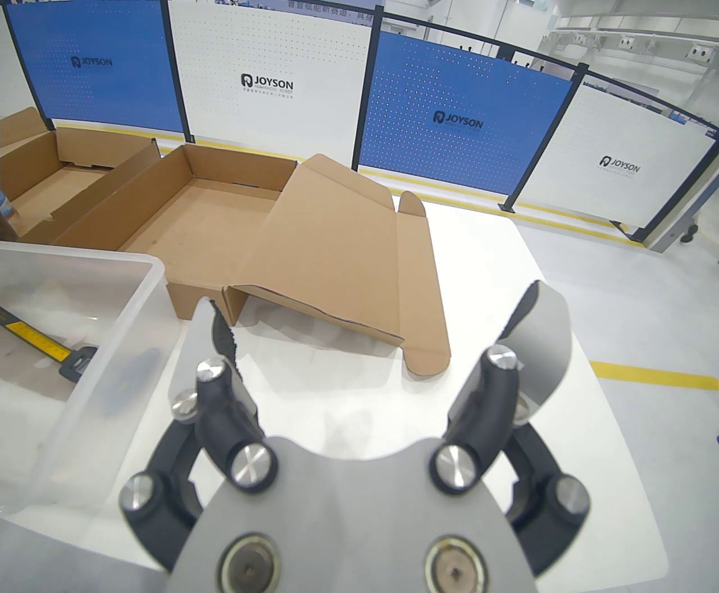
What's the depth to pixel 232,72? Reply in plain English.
The depth is 196.8 centimetres.

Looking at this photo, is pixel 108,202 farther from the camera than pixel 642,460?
No.

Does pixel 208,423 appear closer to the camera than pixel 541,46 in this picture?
Yes.

